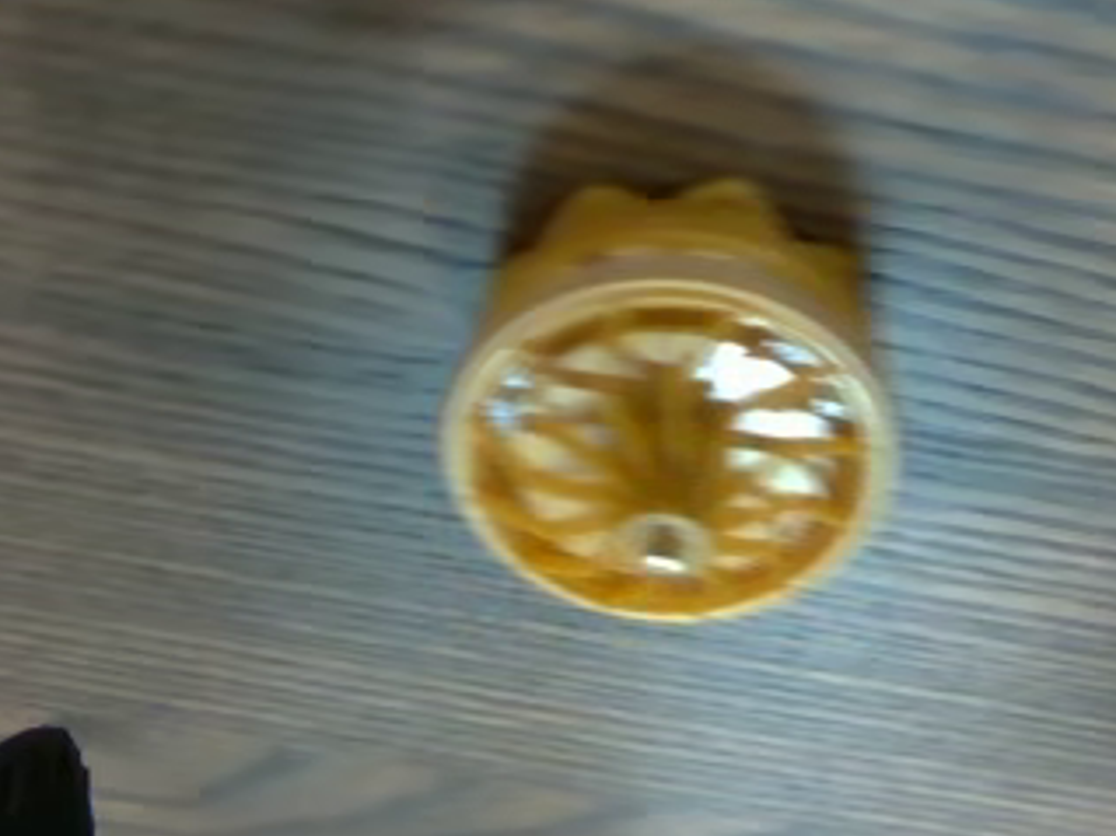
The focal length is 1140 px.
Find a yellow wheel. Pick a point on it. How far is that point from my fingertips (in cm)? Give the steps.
Where the fingertips would meet: pixel (640, 787), depth ~ 9.5 cm
Yellow wheel: pixel (666, 414), depth ~ 12.4 cm
Forward = object depth - fingertip depth = 12.4 - 9.5 = 2.9 cm
Right of the fingertips ~ 0.2 cm
Down from the fingertips ~ -3.0 cm
Distance = sqrt(forward**2 + right**2 + down**2) = sqrt(2.9**2 + 0.2**2 + (-3.0)**2) = 4.2 cm
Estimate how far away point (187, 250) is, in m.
0.14
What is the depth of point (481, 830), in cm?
21.2
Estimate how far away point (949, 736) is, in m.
0.19
